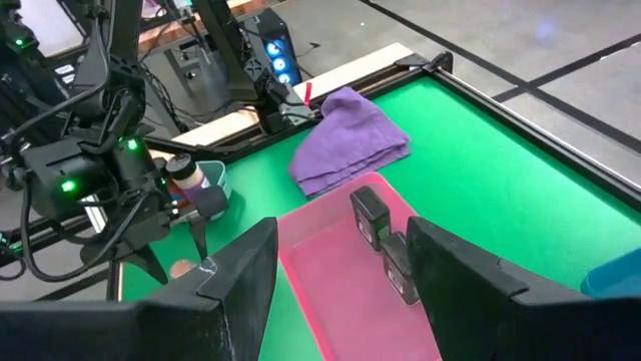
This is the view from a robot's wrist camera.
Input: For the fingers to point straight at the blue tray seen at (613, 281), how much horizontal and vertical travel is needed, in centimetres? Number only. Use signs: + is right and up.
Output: 32.3, -18.3
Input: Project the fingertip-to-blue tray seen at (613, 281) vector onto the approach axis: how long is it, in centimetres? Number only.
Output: 20.8
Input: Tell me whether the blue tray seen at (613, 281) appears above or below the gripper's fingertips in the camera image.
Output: below
